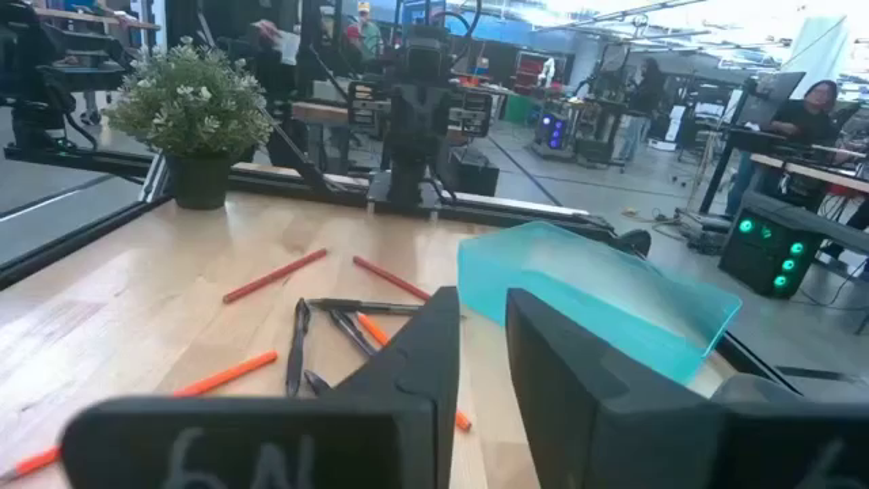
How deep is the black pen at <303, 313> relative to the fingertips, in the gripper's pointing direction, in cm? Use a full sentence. To be level with the black pen at <303, 313>, the gripper must still advance 28.0 cm.
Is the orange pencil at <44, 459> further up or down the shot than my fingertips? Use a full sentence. In the shot, the orange pencil at <44, 459> appears further down.
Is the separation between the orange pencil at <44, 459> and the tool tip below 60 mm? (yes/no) No.
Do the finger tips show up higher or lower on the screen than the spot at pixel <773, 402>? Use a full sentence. The finger tips are higher in the shot.
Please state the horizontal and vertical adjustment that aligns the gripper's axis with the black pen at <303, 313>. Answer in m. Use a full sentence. The in-plane displacement from the gripper axis to the black pen at <303, 313> amounts to 0.138 m to the left and 0.158 m down.
